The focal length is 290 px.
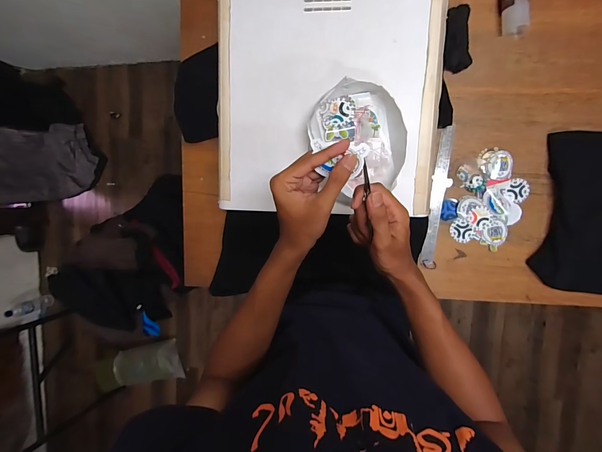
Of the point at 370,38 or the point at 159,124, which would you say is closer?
the point at 370,38

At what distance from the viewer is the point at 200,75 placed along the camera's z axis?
0.726 m

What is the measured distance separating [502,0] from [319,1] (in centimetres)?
41.9

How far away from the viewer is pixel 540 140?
0.647 meters

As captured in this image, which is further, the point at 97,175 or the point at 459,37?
the point at 97,175

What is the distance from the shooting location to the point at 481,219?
0.672 metres

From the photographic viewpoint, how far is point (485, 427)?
1.161ft

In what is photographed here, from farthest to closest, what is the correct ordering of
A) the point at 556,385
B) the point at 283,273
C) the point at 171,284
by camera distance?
the point at 556,385
the point at 171,284
the point at 283,273

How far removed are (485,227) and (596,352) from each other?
1.362 metres

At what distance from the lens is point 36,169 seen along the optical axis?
4.945 feet

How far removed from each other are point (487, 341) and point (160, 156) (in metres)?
2.011

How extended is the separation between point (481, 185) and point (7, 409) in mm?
2283

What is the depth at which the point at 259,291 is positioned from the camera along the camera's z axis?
378 millimetres

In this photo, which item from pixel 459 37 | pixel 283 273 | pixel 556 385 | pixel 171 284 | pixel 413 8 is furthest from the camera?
pixel 556 385

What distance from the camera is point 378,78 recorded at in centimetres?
52.5

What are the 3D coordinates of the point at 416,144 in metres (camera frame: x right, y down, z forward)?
(0.207, -0.145, 0.524)

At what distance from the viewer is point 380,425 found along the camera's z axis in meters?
0.278

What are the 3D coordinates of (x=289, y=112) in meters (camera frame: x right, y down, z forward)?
(-0.021, -0.216, 0.561)

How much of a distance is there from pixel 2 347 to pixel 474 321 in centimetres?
225.8

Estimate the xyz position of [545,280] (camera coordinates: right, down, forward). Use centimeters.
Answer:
(55.7, 12.4, 66.9)

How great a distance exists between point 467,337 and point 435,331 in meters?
1.341

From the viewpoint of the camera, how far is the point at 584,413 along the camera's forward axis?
1.440m
